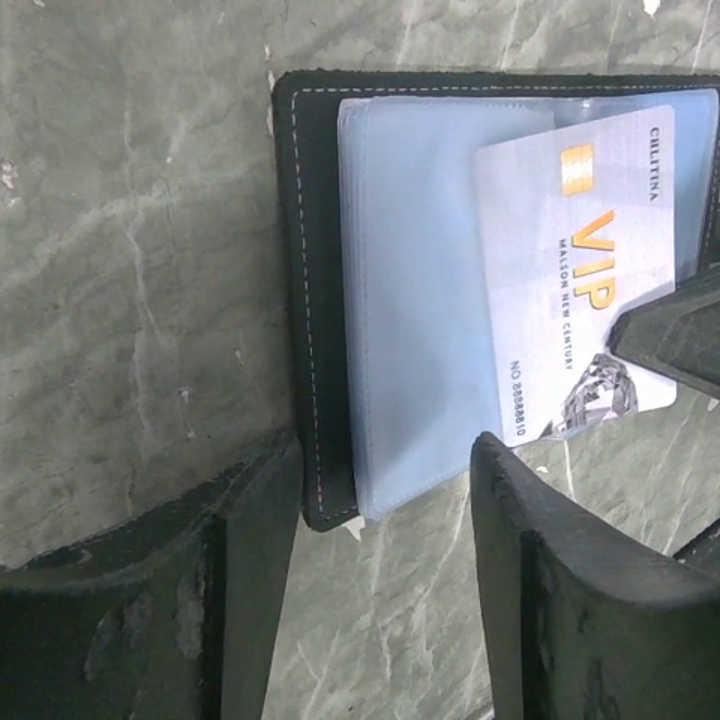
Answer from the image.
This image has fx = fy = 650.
The TCP must translate sideways to align with the card holder at (x=311, y=90), by 1.4 cm left.
Moving straight along its axis, the tool tip reaches the level of the card holder at (x=311, y=90) after 4.1 cm.
